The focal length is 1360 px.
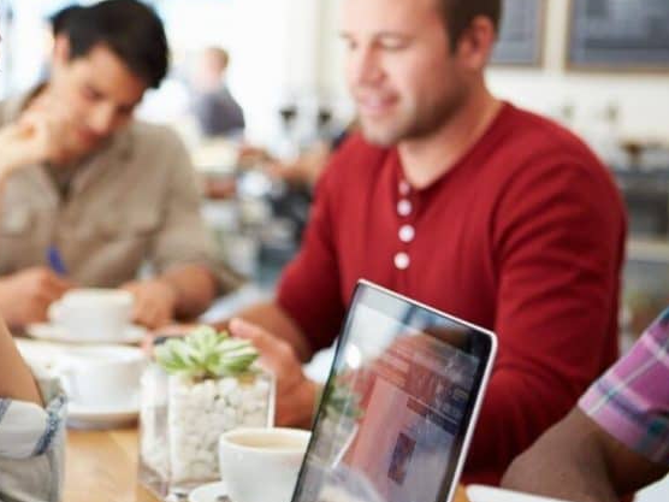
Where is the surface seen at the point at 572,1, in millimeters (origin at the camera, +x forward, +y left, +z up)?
(6996, -1201, 1262)

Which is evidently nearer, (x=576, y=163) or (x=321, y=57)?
(x=576, y=163)

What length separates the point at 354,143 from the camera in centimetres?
243

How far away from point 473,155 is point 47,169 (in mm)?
1104

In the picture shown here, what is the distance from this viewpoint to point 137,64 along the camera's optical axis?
8.79 feet

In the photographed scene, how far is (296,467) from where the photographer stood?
1.29 m

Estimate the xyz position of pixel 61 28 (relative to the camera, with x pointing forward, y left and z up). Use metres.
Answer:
(2.77, 0.56, 0.46)

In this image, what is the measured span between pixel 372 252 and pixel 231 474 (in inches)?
40.1

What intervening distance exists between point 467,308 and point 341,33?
1.70 feet

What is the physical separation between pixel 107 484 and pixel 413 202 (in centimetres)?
91

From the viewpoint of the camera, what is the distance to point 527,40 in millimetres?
7136

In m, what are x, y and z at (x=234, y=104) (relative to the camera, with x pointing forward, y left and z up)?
(8.45, 0.63, 0.92)

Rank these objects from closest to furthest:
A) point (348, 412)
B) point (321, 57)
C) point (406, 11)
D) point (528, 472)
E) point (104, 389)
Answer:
point (348, 412)
point (528, 472)
point (104, 389)
point (406, 11)
point (321, 57)

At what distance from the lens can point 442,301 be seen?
213 centimetres

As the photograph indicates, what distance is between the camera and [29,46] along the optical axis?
8.00 meters

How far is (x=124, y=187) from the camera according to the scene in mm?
2923

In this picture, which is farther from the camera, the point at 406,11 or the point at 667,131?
the point at 667,131

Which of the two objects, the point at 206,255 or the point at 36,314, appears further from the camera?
the point at 206,255

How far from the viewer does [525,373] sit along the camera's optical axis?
184 cm

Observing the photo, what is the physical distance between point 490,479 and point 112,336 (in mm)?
769

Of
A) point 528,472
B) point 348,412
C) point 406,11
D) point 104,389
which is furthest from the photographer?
point 406,11

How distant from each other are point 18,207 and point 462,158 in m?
1.09

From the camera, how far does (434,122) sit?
219 centimetres
